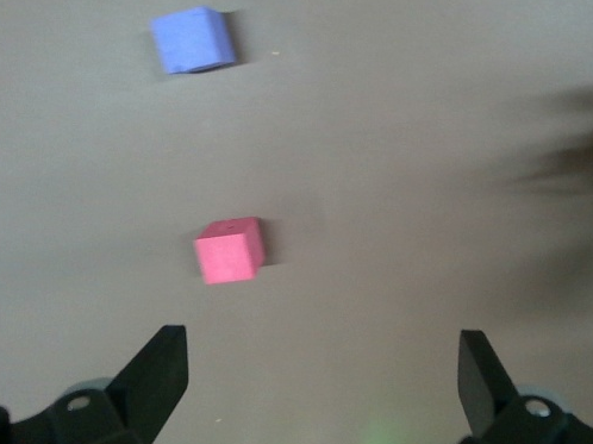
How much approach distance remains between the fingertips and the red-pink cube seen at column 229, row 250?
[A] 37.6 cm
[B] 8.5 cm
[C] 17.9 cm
[A] 37.6 cm
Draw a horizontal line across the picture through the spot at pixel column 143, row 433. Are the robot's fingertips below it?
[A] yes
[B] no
[B] no
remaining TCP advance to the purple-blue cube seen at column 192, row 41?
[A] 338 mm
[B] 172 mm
[A] 338 mm
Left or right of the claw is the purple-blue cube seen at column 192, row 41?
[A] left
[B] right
[A] left
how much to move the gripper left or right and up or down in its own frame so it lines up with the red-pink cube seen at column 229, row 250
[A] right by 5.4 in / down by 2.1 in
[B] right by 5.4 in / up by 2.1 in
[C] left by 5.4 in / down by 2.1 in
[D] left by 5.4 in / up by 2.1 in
[C] left by 5.4 in / down by 2.1 in
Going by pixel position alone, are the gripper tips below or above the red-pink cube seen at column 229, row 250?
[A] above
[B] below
[B] below
